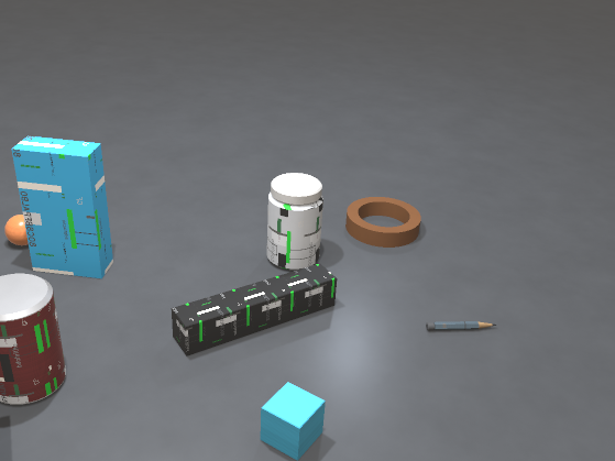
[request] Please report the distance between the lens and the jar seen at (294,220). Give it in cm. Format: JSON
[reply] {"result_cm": 85.9}
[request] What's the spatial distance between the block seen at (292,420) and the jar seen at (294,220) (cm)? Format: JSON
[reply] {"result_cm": 30.4}
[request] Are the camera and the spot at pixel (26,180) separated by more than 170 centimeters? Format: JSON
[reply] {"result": false}
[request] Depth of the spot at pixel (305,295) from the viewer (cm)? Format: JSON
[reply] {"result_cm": 80.3}
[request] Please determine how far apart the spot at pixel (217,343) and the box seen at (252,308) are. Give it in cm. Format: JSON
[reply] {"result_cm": 5.5}
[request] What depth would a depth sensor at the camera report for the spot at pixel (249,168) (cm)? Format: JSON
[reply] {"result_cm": 116.2}
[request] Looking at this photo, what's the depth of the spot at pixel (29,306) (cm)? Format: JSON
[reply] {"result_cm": 63.1}
